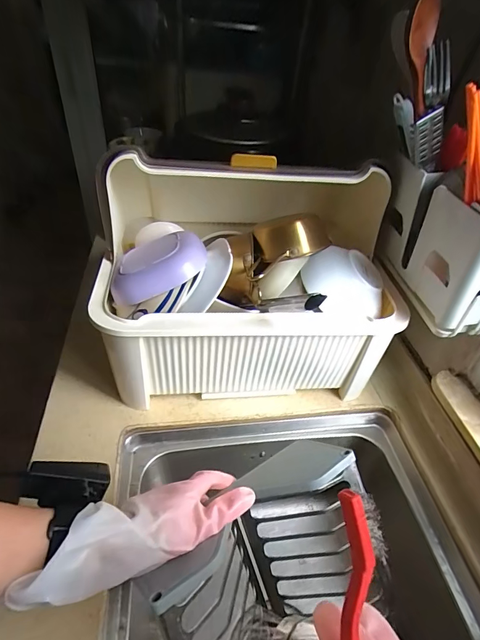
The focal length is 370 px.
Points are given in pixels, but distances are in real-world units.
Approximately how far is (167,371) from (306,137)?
0.81 meters

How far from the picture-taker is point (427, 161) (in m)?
0.45

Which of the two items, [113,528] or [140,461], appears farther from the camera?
[140,461]

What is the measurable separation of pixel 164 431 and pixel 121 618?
222 millimetres

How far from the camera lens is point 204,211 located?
61.2 cm

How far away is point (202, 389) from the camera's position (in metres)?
0.56

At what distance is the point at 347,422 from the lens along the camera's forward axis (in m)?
0.60

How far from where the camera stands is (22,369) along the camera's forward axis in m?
1.84

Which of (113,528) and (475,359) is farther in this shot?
(475,359)

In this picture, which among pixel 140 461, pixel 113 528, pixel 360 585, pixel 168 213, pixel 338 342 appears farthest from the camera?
pixel 168 213

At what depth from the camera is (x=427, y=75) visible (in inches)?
15.23

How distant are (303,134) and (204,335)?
2.610 feet

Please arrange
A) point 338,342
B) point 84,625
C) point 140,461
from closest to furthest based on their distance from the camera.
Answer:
1. point 84,625
2. point 338,342
3. point 140,461

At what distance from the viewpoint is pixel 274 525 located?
26.84 inches

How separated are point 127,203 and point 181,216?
0.09m

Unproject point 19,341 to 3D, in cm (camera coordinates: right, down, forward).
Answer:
(-116.2, 11.5, 193.3)

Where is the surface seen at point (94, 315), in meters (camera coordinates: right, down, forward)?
(-0.177, -0.006, 0.448)

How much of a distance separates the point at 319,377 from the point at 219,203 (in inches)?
12.35

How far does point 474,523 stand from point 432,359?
0.23 m

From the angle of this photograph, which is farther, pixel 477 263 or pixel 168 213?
pixel 168 213

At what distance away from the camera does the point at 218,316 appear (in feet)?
1.53

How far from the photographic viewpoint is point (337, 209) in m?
0.65

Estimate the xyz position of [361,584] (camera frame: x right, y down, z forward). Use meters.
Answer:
(0.067, 0.145, 0.201)
